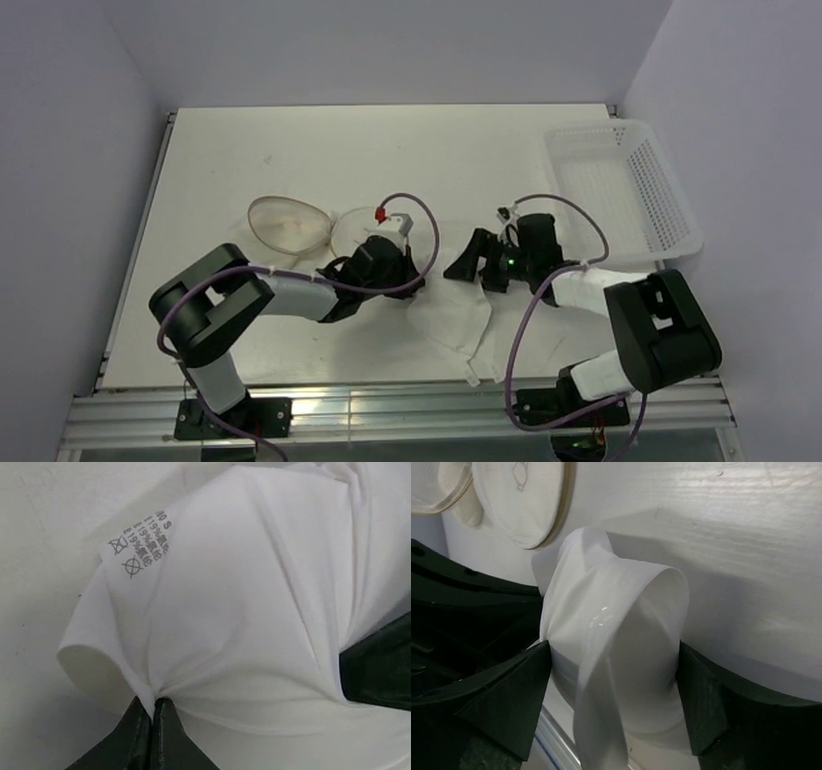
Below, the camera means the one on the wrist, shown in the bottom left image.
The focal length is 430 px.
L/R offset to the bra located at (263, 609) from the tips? right 1.5 inches
